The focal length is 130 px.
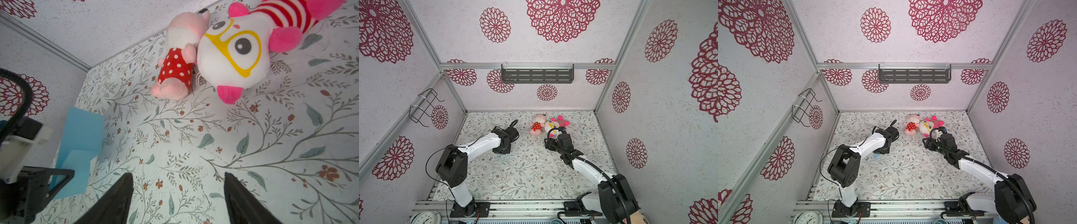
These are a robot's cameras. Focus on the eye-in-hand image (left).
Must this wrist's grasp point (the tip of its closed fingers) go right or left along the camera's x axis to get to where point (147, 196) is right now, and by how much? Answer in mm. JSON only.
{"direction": "left", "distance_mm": 63}

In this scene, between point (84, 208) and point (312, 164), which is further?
point (84, 208)

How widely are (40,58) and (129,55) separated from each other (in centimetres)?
45.2

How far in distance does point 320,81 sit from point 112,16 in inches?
23.11

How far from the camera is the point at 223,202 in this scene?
0.185 meters

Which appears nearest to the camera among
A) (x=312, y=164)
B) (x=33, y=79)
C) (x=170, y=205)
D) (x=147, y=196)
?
(x=312, y=164)

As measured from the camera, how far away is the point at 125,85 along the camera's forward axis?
0.435m

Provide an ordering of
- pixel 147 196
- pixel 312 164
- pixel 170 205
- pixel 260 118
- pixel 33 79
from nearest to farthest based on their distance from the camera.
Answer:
1. pixel 312 164
2. pixel 260 118
3. pixel 170 205
4. pixel 147 196
5. pixel 33 79

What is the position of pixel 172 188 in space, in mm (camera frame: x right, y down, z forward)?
(-11, 137, 230)

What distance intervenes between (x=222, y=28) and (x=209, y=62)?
1.98 inches

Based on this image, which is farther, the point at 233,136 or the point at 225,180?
the point at 233,136

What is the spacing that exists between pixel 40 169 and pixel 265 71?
396 millimetres

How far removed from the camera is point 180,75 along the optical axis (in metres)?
0.236

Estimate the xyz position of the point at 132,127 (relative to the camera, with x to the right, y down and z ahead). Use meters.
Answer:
(-0.128, 0.048, 0.344)

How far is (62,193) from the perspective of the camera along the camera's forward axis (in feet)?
0.853

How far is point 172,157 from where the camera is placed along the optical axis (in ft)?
0.825

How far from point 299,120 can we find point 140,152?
29.8cm

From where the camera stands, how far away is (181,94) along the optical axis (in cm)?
24.0

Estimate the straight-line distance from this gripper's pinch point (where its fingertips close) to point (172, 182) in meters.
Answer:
0.161

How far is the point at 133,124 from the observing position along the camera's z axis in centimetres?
34.3

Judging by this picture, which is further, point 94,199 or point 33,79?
point 33,79

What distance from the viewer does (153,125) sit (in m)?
0.306

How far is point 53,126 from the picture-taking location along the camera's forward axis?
0.590 meters

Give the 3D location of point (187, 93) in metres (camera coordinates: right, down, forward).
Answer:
(0.017, -0.028, 0.250)

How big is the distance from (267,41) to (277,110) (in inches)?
3.77

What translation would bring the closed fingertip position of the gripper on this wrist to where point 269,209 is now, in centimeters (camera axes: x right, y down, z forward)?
(11.6, 6.9, 6.5)

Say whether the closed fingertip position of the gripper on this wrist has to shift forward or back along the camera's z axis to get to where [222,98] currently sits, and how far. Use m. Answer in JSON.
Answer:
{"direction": "forward", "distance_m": 0.107}
